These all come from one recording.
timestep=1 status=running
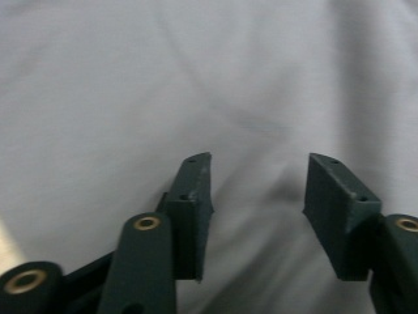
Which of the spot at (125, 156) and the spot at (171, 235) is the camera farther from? My answer is the spot at (125, 156).
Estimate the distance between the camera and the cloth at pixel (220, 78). About 5.6 inches.
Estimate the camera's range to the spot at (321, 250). It's roughly 4.4 inches from the lens.
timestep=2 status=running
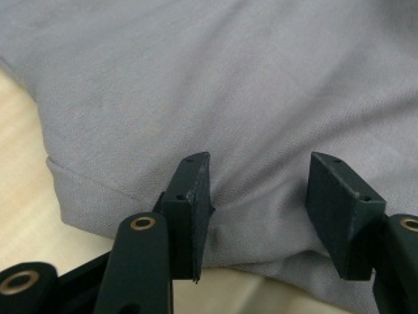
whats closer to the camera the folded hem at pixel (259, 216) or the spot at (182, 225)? The spot at (182, 225), I think.
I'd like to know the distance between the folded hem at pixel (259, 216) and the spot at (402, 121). Looks like 2.8 inches.
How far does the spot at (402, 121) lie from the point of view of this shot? Roughly 4.2 inches from the viewpoint.
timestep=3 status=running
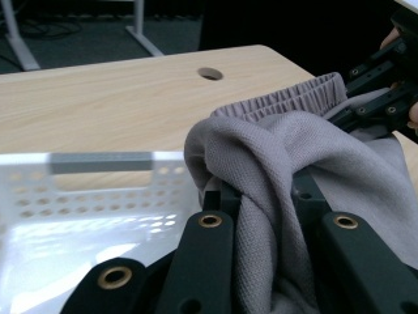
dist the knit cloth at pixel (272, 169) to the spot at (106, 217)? ~9.7 inches
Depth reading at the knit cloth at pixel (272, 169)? Maybe 3.1 inches.
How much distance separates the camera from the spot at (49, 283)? The camera is 9.4 inches from the spot at (49, 283).
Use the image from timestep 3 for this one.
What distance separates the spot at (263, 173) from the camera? It's about 3.2 inches away.
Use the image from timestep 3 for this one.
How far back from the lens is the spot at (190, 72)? It's roughly 21.0 inches from the lens.
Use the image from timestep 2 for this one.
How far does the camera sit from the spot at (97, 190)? Maybe 4.0 inches.
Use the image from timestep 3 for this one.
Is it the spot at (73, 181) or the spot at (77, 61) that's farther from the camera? The spot at (77, 61), by depth.
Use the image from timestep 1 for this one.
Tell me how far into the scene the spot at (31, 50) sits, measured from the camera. The spot at (31, 50) sits about 5.8 inches away.
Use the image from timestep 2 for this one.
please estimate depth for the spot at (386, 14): Roughly 5.6 inches from the viewpoint.
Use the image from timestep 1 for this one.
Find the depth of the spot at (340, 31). 5.9 inches from the camera.
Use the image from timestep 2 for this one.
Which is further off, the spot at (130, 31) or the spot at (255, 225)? the spot at (130, 31)
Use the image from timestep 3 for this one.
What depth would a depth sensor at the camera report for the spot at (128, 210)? The camera is 11.6 inches from the spot at (128, 210).
